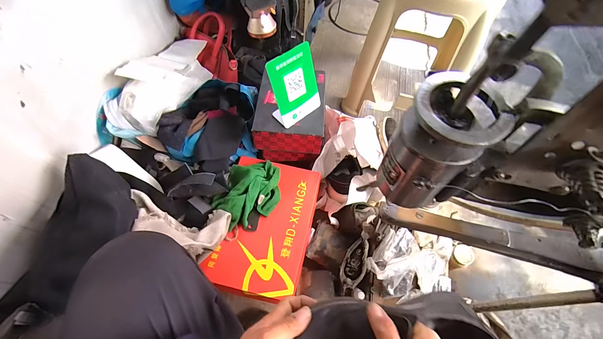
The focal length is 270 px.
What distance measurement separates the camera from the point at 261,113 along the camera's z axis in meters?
0.636

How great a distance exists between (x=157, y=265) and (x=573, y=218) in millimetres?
407

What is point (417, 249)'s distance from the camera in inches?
25.02

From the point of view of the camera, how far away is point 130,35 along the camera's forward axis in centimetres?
68.4

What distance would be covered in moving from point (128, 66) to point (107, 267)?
0.547m

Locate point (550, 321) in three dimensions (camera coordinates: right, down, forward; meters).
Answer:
(0.603, 0.370, 0.661)

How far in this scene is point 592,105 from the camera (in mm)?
143

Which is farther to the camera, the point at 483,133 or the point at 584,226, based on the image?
the point at 584,226

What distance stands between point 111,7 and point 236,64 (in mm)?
331

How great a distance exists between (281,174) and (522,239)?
0.486 metres

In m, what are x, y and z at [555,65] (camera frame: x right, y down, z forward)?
(0.146, -0.060, 0.156)

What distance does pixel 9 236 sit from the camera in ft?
1.691

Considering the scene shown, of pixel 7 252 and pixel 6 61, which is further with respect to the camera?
pixel 7 252

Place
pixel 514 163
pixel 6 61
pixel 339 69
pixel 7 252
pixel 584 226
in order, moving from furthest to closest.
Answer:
pixel 339 69
pixel 7 252
pixel 6 61
pixel 584 226
pixel 514 163

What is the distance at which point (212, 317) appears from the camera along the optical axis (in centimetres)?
34.8

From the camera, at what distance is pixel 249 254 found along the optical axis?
1.973ft

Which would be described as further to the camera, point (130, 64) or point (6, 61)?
point (130, 64)

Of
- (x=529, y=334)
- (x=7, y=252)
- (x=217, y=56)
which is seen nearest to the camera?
(x=7, y=252)

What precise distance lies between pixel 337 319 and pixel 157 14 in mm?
862

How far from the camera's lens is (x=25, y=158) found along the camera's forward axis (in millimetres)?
525

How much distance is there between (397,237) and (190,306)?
45.1 centimetres

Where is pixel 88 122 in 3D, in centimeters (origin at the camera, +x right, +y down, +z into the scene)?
(-49.7, -11.1, 63.6)

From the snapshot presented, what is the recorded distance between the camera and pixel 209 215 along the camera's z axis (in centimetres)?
59.9
